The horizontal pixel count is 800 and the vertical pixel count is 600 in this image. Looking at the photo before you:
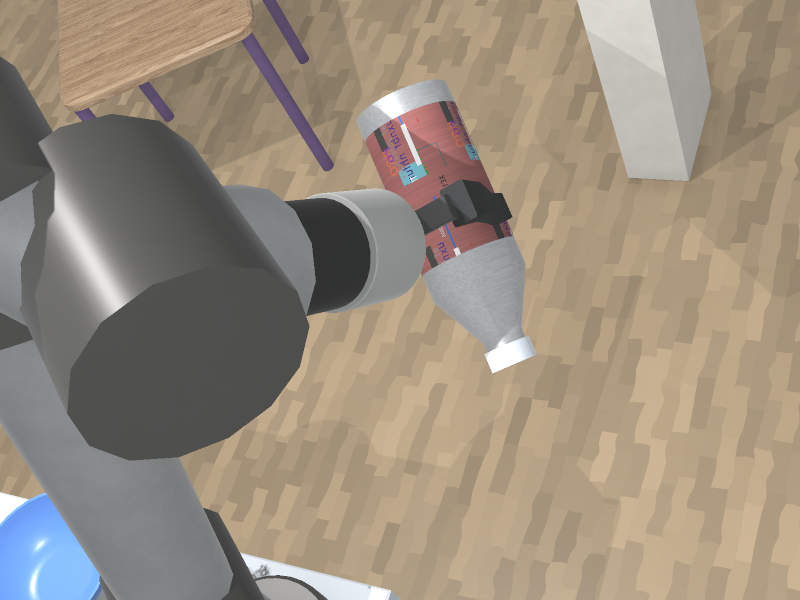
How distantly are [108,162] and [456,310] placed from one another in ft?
0.93

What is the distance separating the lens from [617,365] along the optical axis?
80.66 inches

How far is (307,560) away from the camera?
6.739 feet

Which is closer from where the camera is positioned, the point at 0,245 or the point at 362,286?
the point at 0,245

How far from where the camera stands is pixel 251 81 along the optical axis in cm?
282.6

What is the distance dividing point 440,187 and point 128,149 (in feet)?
0.83

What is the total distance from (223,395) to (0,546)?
71.2 centimetres

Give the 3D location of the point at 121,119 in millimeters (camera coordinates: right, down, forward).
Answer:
(-121, -79, 486)

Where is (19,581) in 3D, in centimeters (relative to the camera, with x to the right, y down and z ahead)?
(-36.6, 27.1, 107.4)

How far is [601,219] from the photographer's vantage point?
223.3cm

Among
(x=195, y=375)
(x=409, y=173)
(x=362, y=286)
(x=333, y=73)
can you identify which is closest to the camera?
(x=195, y=375)

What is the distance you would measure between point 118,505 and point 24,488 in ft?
6.11

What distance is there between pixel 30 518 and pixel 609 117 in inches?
63.98

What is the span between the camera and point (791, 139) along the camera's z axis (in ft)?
7.15

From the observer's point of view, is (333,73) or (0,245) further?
(333,73)

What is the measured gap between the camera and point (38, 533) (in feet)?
3.58

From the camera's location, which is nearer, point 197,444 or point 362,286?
point 197,444

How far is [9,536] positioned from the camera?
108.1 cm

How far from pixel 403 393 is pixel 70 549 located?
114.3 cm

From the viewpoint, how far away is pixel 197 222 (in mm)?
440

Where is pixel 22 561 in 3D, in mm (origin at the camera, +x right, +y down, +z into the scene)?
(-366, 254, 1083)

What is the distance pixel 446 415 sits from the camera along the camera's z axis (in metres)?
2.12

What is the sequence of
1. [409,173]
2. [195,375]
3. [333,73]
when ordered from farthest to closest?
1. [333,73]
2. [409,173]
3. [195,375]
